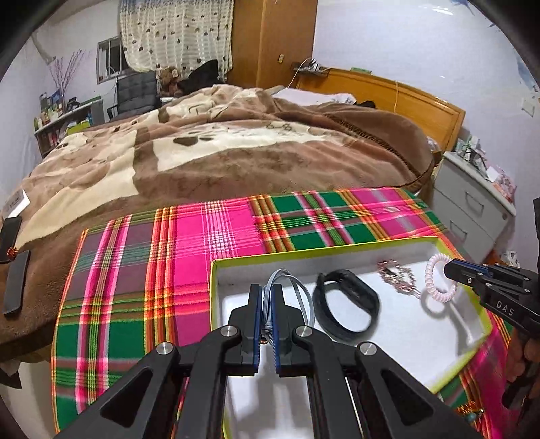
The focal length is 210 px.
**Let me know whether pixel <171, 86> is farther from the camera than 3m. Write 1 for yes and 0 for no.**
0

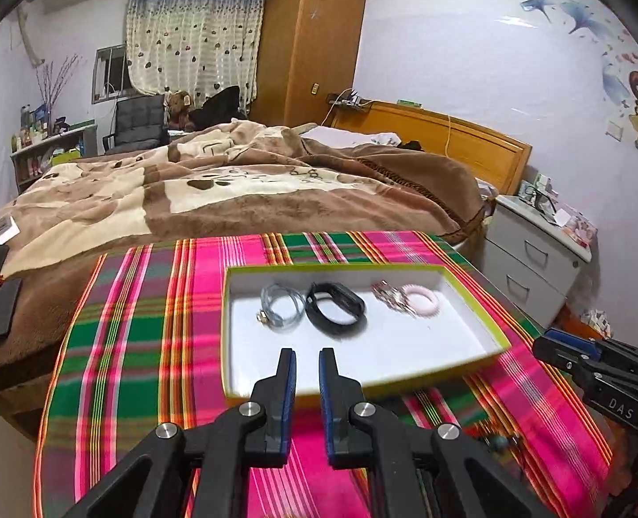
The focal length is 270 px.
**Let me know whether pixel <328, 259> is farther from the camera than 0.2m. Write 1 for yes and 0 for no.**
1

